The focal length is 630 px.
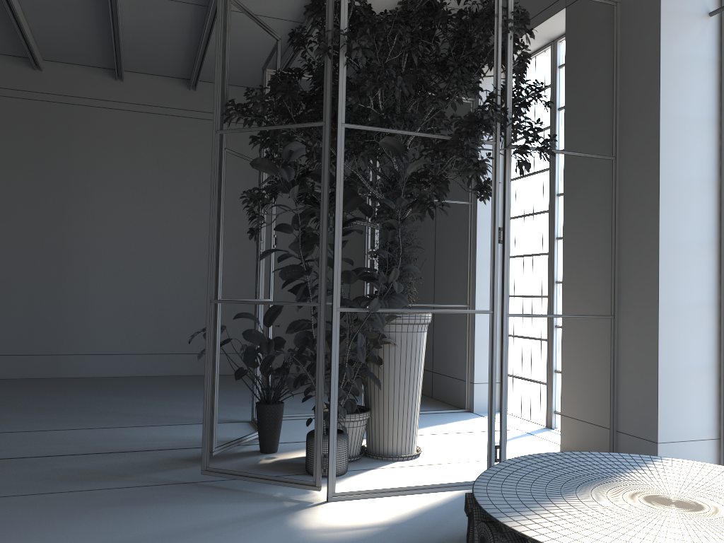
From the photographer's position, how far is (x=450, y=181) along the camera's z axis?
7.35 metres

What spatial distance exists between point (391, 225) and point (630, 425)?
219 centimetres

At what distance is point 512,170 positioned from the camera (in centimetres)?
679

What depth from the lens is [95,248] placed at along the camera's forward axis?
28.6ft

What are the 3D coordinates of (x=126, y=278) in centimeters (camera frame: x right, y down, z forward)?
(-332, 9, 884)

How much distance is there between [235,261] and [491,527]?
24.1 ft

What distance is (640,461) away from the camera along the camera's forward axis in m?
3.34

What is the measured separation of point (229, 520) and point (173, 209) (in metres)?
6.46

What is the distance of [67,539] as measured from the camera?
3.05m

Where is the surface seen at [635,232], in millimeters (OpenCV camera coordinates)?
(1879, -270, 4312)

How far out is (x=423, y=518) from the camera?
136 inches

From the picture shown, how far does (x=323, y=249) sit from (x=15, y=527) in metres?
2.18

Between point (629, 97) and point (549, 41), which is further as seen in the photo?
point (549, 41)

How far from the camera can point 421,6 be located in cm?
439

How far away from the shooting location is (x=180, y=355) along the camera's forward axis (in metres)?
9.06

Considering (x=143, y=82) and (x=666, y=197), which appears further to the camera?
(x=143, y=82)

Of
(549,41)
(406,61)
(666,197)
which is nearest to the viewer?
(666,197)

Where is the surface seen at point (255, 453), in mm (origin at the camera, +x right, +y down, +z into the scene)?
(-810, 1386, 4772)

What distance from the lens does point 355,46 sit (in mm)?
3720

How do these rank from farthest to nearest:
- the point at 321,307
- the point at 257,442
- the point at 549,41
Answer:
the point at 549,41
the point at 257,442
the point at 321,307

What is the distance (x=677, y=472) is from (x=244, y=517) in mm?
2269

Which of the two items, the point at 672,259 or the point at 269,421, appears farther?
the point at 269,421

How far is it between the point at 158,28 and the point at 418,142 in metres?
3.97
